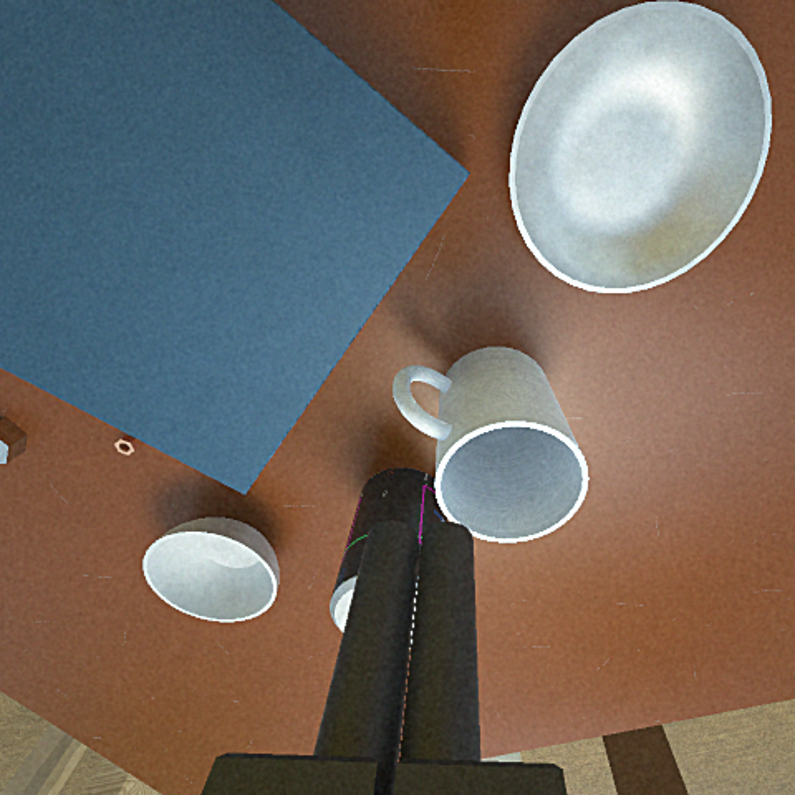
What's the left-right separation from the fingertips to the nut at (128, 448)?
Answer: left by 25.1 cm
What's the left-right separation from the fingertips to the mug?
Answer: right by 4.3 cm
What's the left-right separation from the fingertips to the nut at (0, 433)?
Answer: left by 33.4 cm
What's the left-right separation from the fingertips to the box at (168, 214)?
Answer: left by 13.8 cm
What's the left-right separation from the fingertips to the bowl at (214, 570)?
Answer: left by 21.2 cm
